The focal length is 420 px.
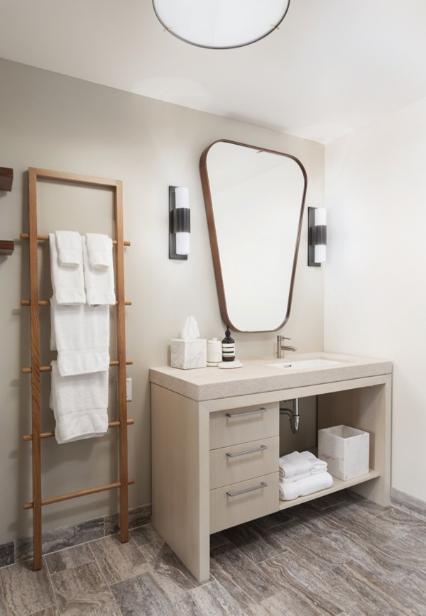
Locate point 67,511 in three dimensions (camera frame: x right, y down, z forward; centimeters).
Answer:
(-72, 101, 208)

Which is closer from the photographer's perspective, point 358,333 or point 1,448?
point 1,448

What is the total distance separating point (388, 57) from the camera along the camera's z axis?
1.95m

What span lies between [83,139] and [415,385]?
7.38 ft

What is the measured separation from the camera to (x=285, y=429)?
2.78 m

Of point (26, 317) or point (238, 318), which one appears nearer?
point (26, 317)

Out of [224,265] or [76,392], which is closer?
[76,392]

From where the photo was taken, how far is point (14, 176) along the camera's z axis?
6.40 feet

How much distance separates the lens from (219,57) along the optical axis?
1930 millimetres

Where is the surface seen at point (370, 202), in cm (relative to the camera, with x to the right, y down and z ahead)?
(100, -67, 265)

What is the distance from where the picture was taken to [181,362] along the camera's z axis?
2197 mm

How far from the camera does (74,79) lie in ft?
6.89

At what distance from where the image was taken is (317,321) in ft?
9.80

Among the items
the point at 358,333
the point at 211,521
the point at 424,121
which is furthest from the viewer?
the point at 358,333

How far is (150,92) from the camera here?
7.38 ft

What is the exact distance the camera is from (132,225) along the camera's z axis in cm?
225

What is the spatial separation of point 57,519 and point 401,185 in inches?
103

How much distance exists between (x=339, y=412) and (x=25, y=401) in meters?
1.90

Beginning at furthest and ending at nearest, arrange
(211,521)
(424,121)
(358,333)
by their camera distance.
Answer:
(358,333)
(424,121)
(211,521)

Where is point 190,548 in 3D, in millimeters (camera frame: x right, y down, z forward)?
(-98, 1051, 1829)

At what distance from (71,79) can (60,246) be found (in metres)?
0.89

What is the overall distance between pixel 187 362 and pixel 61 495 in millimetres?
889

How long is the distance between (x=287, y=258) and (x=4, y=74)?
1842 mm
